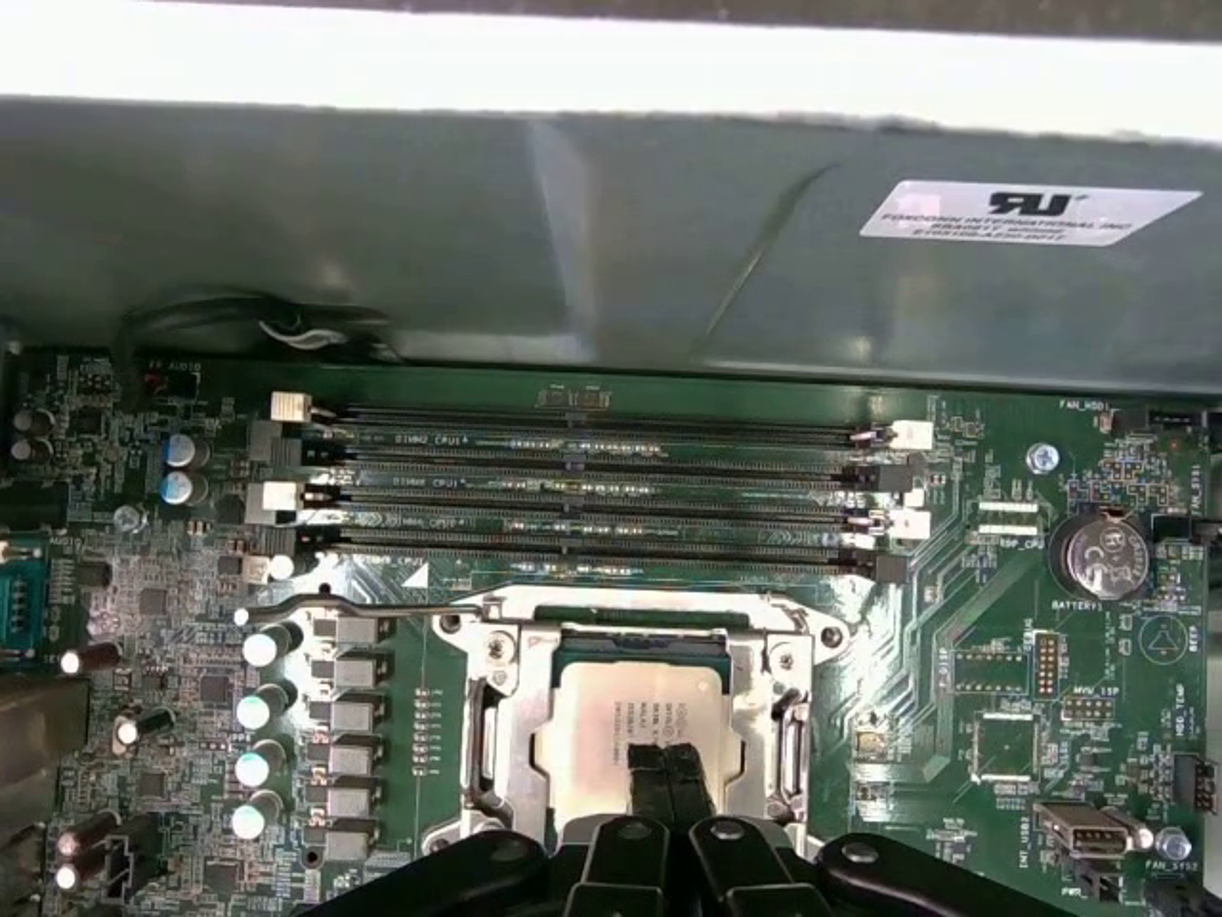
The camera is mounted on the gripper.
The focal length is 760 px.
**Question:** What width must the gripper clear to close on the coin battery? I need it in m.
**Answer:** 0.023 meters.

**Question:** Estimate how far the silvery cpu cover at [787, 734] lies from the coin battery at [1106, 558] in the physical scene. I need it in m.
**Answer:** 0.089 meters.

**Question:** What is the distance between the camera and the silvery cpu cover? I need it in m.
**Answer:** 0.181 meters.

